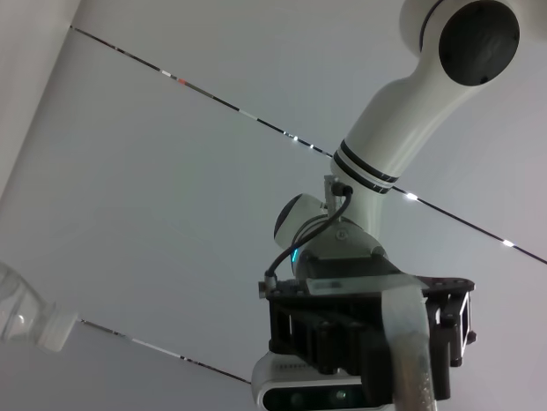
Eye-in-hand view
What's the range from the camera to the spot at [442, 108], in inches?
About 16.4 in
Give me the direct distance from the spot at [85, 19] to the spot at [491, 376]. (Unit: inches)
About 34.8 in
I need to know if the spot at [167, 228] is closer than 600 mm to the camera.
No
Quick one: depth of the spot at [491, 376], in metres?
About 0.956 m
